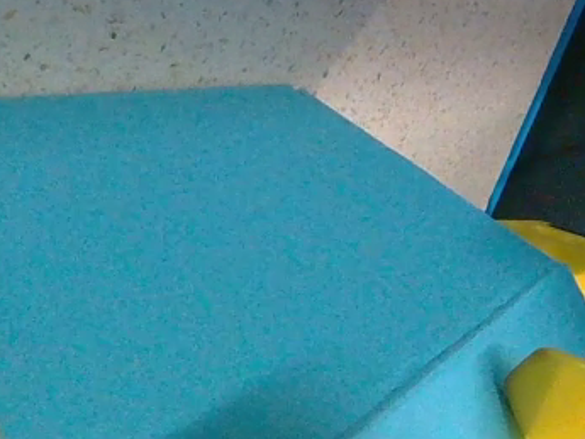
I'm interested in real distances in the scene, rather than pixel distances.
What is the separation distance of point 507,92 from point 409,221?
35.7cm

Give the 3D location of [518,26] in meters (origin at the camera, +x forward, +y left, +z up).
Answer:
(0.472, -0.159, 0.137)

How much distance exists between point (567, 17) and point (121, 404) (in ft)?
1.80

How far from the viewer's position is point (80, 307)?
12.2 centimetres

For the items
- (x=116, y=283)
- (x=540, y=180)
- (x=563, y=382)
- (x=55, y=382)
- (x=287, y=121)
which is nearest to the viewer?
(x=55, y=382)

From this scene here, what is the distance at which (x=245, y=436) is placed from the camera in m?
0.11

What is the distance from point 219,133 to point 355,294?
0.08 metres

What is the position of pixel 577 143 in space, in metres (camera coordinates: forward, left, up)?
(0.634, -0.267, 0.072)

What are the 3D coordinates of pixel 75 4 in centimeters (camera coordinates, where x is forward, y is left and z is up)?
(18.4, 6.2, 6.2)

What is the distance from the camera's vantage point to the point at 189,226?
6.31 inches

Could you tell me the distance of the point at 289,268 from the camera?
0.16 meters

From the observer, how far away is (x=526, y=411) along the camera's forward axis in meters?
0.16

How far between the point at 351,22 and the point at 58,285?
217 mm

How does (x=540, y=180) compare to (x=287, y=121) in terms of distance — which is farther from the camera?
(x=540, y=180)

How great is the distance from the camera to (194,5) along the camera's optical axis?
0.22 meters

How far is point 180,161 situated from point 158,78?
0.05 m

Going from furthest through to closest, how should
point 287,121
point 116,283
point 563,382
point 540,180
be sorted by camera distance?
point 540,180 > point 287,121 > point 563,382 > point 116,283

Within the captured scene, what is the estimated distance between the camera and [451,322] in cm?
16.7

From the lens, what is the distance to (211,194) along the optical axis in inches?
6.99

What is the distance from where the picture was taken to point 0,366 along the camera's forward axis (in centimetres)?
10.5

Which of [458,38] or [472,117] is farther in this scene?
[472,117]

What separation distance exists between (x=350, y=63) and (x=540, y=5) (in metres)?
0.24
